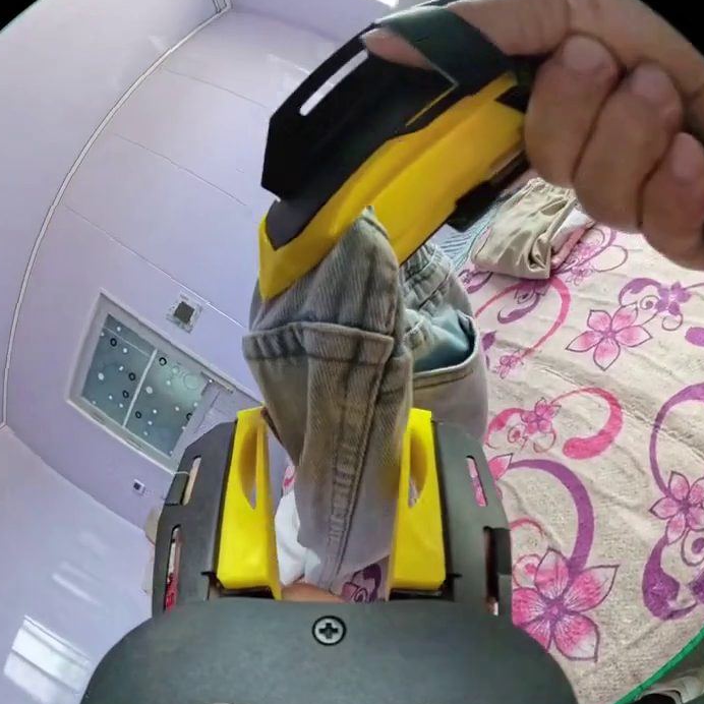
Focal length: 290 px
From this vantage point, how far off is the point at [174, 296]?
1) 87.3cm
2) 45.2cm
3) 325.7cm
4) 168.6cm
4
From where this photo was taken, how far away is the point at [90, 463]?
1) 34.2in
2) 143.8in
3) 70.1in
3
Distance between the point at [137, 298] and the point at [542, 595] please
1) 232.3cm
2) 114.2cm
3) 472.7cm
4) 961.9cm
1
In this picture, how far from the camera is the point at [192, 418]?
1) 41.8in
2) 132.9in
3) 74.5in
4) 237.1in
3
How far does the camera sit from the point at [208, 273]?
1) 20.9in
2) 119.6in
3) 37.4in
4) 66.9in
4
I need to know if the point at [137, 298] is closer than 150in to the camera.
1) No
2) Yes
2
